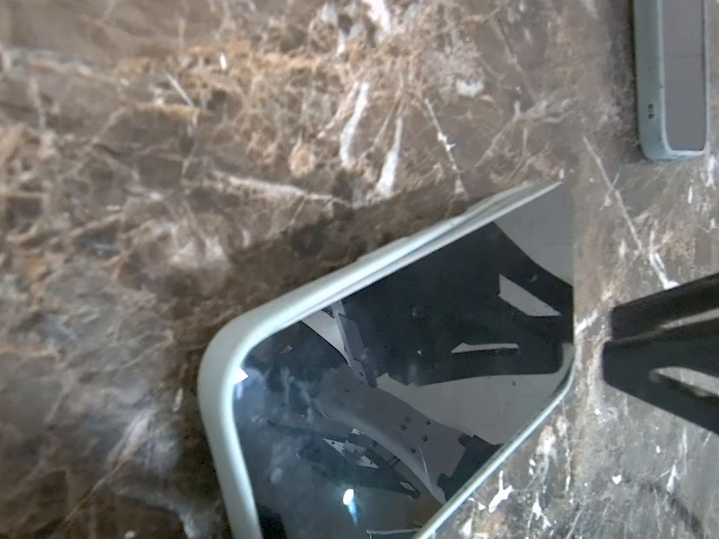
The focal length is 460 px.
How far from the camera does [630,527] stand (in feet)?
0.862

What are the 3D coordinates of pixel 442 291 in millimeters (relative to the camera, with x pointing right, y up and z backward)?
(20, -6, -129)

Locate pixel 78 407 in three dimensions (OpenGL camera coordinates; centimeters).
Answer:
(-5.1, -2.3, -7.3)

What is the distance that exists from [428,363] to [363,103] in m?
0.068

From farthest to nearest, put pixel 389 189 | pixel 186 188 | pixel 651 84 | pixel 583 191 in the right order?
pixel 651 84 > pixel 583 191 > pixel 389 189 > pixel 186 188

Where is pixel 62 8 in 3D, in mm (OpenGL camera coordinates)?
(-54, 45, -77)

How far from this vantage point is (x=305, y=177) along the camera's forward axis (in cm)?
11.6

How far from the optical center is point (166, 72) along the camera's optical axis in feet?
0.298

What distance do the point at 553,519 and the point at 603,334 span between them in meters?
0.084

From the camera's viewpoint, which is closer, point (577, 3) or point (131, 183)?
point (131, 183)

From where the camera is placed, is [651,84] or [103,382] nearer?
[103,382]

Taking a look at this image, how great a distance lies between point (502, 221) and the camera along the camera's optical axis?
0.151 meters

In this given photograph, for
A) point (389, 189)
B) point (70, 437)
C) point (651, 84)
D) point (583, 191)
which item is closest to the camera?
point (70, 437)

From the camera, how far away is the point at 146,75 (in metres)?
0.088

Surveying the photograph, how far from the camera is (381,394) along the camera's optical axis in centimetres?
11.2

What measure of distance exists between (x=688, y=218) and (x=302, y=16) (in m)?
0.303

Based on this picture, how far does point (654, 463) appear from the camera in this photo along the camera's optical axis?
0.946 feet

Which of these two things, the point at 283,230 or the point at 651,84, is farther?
the point at 651,84

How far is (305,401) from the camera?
95mm

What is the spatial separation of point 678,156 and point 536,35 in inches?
5.27

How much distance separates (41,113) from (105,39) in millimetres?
19

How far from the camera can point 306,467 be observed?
95 millimetres

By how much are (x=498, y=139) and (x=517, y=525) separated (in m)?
0.133
